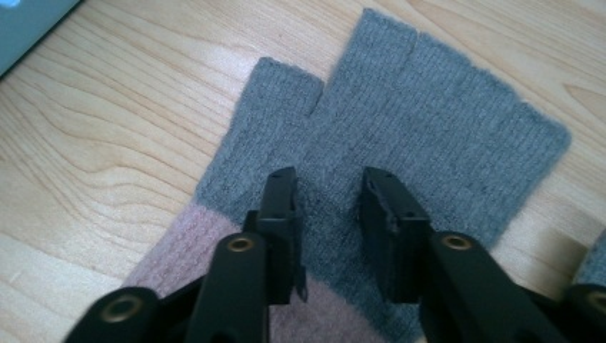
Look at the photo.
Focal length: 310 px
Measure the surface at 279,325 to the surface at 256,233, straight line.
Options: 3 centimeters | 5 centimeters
5 centimeters
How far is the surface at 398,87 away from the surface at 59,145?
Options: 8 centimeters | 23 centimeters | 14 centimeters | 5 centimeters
14 centimeters
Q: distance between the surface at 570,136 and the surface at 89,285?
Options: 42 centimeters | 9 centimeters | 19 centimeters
19 centimeters
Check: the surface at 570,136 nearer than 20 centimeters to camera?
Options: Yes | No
Yes
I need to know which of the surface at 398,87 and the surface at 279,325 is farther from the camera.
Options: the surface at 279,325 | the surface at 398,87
the surface at 398,87
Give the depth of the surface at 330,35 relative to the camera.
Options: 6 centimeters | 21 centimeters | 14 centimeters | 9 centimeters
14 centimeters
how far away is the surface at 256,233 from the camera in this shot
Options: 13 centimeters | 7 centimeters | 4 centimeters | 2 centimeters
7 centimeters
